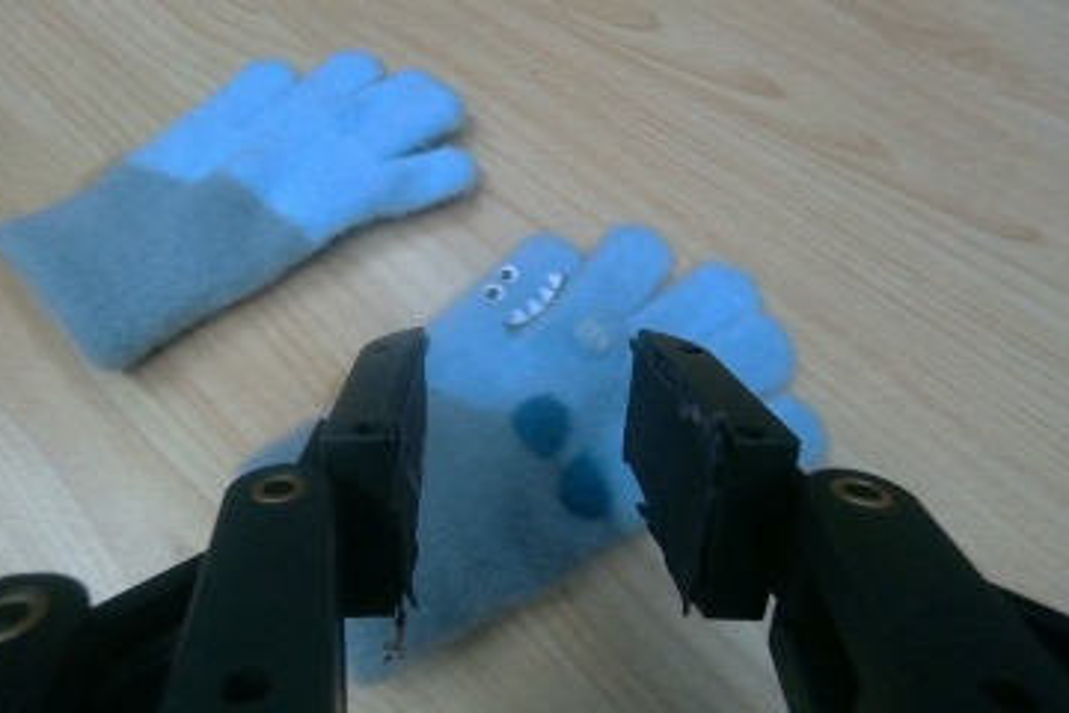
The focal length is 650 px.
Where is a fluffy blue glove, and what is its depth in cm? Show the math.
Position in the image: (307, 155)
Opposite edges: (35, 295), (441, 84)
Size in pixels = √((441 - 35)² + (295 - 84)²) = 458 px
True size ≈ 12.7 cm
Depth = focal length × true size / size in pixels = 650 × 12.7 / 458 = 18.0 cm
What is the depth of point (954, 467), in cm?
15.5
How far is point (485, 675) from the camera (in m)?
0.137
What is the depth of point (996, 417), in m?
0.161
